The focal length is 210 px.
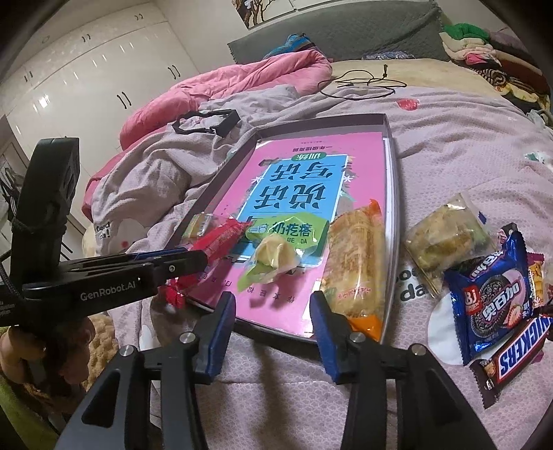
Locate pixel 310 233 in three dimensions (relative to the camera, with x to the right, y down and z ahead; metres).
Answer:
(0.030, -0.007, 0.174)

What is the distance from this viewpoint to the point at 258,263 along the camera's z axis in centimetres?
15.7

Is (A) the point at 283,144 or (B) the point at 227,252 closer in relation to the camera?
(B) the point at 227,252

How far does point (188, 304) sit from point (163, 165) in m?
0.296

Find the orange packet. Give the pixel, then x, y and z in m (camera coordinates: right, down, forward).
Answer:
(356,270), at (0.049, 0.017, 0.119)

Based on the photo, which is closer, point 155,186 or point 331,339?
point 331,339

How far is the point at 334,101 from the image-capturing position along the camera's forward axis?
0.400 m

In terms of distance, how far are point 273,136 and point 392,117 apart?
0.702 feet

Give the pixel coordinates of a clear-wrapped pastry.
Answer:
(446, 235)

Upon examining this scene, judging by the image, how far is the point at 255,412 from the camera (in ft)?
0.370

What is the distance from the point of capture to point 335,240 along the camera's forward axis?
0.149 meters

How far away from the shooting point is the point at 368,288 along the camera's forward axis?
10.9 centimetres

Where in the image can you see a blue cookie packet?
(494, 290)

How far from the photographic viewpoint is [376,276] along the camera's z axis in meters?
0.114

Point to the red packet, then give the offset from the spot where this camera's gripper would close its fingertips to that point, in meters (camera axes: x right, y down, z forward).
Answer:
(225, 238), offset (-0.047, -0.040, 0.068)

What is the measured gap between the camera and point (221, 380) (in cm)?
13.3

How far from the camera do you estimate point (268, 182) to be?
0.890 feet

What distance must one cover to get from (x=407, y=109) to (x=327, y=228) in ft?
1.102

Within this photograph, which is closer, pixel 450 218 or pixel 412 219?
pixel 450 218

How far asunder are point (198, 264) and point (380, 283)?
137mm

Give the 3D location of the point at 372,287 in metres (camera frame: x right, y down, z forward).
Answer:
(0.056, 0.025, 0.110)
